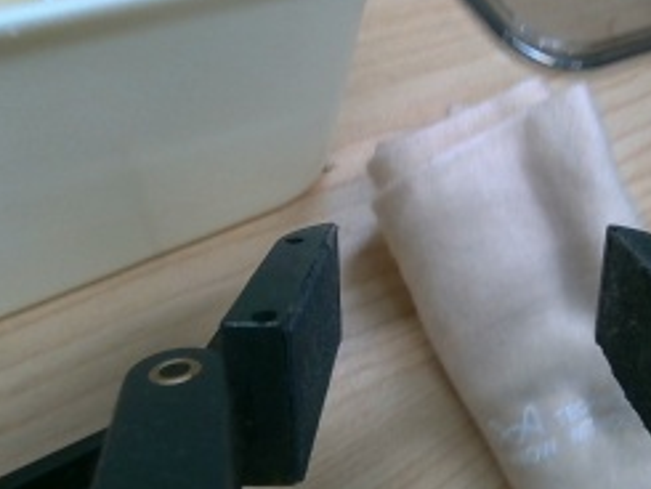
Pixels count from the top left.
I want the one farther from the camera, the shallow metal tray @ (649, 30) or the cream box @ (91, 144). The shallow metal tray
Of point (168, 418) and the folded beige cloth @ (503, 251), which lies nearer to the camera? Point (168, 418)
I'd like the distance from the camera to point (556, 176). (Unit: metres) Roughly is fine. Approx. 0.11 m
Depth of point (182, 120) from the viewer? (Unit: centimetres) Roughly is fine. Approx. 11 cm
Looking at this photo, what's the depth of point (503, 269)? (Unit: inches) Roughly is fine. Approx. 5 in
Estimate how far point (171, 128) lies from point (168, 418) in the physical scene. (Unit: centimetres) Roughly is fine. Approx. 6 cm
